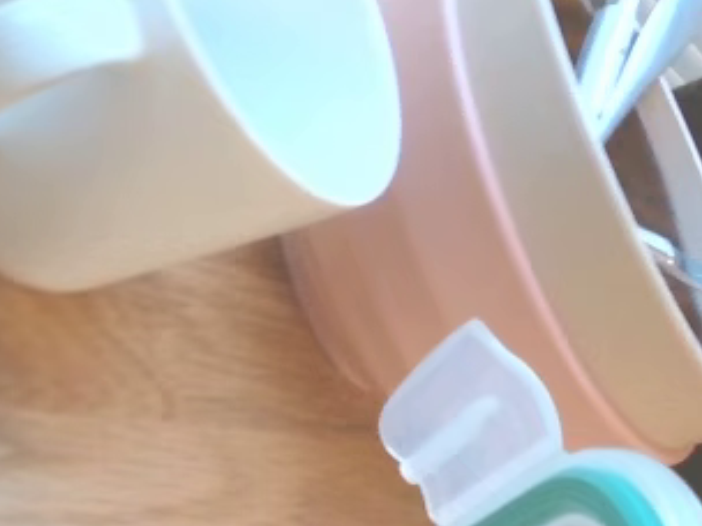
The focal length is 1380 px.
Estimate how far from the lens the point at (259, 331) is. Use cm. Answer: 42.6
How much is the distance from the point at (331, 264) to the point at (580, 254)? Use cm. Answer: 8.2
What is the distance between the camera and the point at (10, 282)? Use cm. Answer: 33.2
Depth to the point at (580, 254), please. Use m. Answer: 0.363
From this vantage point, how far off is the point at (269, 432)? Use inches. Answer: 16.1
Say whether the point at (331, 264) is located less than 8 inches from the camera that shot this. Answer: No
